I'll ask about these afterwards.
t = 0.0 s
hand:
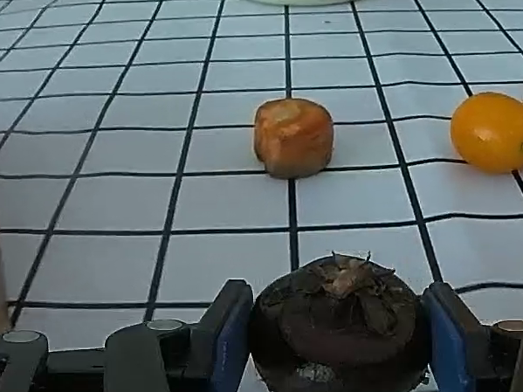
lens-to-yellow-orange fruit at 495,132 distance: 261 millimeters.
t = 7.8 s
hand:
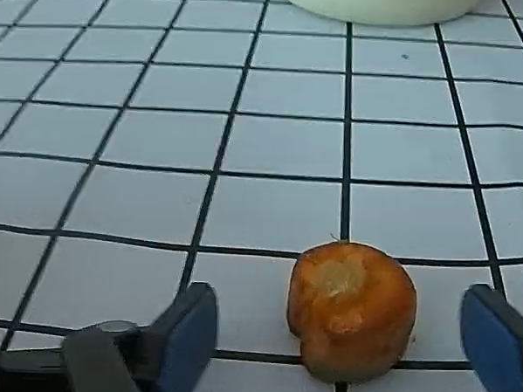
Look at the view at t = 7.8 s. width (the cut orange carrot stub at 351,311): 34 millimeters.
